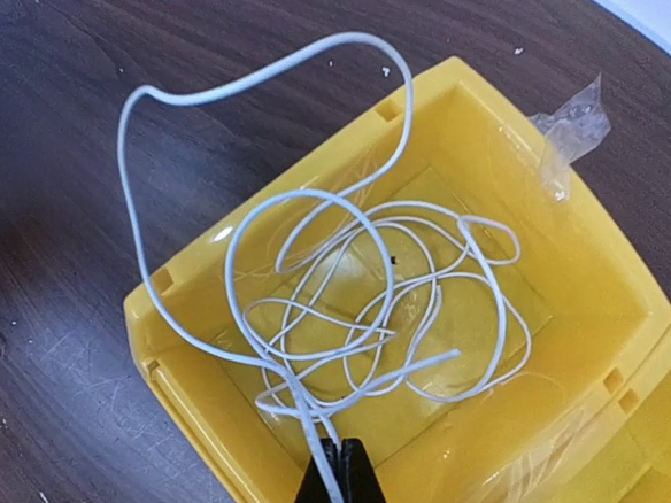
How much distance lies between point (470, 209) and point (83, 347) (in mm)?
228

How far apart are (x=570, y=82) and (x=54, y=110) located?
358mm

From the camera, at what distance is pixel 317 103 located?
204 mm

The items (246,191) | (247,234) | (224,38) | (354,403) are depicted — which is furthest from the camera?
(224,38)

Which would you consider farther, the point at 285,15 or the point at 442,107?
the point at 285,15

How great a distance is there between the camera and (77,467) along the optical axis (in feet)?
0.593

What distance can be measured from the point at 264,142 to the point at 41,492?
0.919ft

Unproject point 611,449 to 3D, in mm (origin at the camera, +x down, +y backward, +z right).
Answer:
(107, -154, 149)

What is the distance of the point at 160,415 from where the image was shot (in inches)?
7.21

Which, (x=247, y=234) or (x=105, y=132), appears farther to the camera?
(x=105, y=132)

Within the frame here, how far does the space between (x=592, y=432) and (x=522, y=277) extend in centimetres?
9.4

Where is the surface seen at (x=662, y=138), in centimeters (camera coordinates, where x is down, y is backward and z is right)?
(-7.3, -18.3, 21.2)

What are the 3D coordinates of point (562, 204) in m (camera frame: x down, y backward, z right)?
(-0.014, -0.107, 0.071)

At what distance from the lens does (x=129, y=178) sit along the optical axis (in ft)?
0.683

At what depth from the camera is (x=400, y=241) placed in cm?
18.4

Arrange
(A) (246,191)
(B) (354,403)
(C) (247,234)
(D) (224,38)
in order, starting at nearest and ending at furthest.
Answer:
(C) (247,234) < (B) (354,403) < (A) (246,191) < (D) (224,38)

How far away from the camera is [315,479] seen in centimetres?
7.2

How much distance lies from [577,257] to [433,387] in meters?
0.090

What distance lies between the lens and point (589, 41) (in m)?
0.198

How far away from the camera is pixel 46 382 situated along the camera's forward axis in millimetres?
192

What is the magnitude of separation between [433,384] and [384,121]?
0.120 meters

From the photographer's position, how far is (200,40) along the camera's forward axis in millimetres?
222

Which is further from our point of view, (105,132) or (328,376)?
(105,132)
